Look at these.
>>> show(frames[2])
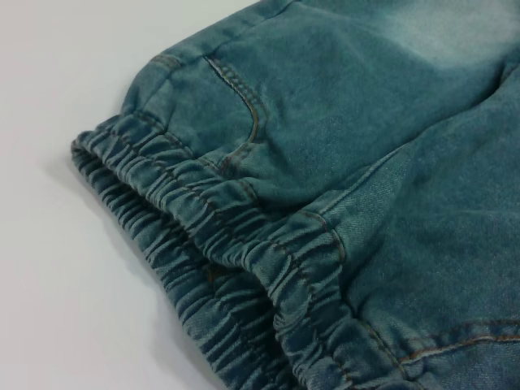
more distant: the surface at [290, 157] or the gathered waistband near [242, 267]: surface at [290, 157]
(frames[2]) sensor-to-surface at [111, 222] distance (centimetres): 26.3
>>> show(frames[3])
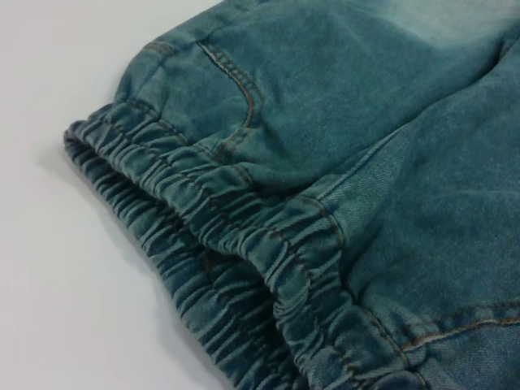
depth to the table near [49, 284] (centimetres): 23.2
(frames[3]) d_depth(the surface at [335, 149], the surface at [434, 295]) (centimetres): 3.9
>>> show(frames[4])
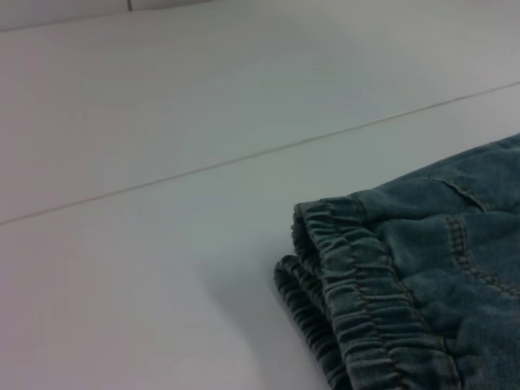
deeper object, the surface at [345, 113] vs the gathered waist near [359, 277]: surface at [345, 113]
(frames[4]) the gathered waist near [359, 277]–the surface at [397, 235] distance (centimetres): 4.2
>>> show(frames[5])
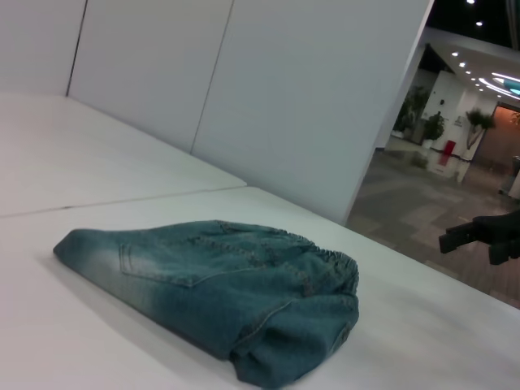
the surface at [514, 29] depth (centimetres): 536.5
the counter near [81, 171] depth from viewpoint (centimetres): 77.1
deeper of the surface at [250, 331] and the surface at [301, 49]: surface at [301, 49]
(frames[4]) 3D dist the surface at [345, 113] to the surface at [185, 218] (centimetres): 20.8
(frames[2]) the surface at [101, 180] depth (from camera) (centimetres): 27.0
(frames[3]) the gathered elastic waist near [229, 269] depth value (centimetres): 24.0
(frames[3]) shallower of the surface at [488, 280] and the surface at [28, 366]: surface at [28, 366]
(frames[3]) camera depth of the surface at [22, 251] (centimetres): 23.9
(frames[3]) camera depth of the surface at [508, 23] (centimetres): 39.5
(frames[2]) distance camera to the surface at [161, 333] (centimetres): 23.3
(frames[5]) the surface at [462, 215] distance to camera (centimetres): 501.4
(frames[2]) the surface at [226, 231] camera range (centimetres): 25.1
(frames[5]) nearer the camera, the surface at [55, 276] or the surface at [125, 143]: surface at [55, 276]
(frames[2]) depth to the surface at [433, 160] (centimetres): 29.9
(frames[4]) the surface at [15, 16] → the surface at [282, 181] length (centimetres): 61.4
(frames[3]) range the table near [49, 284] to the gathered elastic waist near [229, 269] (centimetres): 8.4
